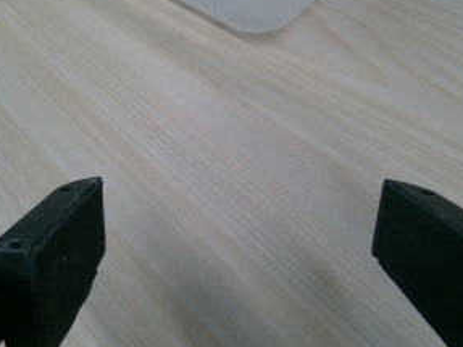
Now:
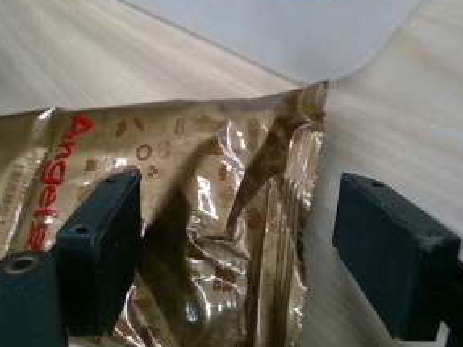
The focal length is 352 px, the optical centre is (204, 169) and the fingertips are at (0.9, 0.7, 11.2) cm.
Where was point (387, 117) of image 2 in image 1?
[299, 63]
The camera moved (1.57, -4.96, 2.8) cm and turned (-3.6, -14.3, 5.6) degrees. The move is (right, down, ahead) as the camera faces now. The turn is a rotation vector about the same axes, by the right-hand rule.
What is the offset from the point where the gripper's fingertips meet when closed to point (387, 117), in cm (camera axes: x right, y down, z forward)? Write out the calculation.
Same point in image 1: (299, 63)
Lens distortion: small
With the camera's turn undone = (299, 63) rotated by (3.6, 14.3, -5.6) degrees = (392, 11)
Parallax in y = 11 - 117 = -106 px
Pixels from centre = 11 - 169 = -158 px
Depth = (focal length × move down - pixels from centre × move ahead) / parallax = (352 × (-4.96) - (-158) × 2.8) / (-106) = (-1745.92 - (-442.4)) / (-106) = -1303.52 / (-106) = 12.3 cm
Right of the camera = (x - centre x) × depth / focal length = (387 - 204) × 12.3 / 352 = 6.4 cm
Down from the camera = (y - centre y) × depth / focal length = (117 - 169) × 12.3 / 352 = -1.8 cm
Offset = (right, down, depth) - fingertips = (6.4, -1.8, 12.3) - (0.9, 0.7, 11.2) = (5.5, -2.5, 1.1) cm
Between the fingers? no
